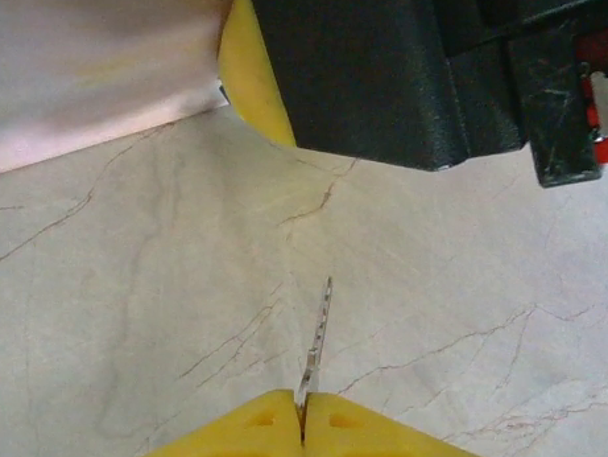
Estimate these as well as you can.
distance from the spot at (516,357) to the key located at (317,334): 76 mm
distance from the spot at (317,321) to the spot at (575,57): 94 mm
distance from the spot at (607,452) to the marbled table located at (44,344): 174 mm
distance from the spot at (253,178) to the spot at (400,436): 101 mm
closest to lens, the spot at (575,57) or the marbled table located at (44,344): the spot at (575,57)
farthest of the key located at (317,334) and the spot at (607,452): the spot at (607,452)
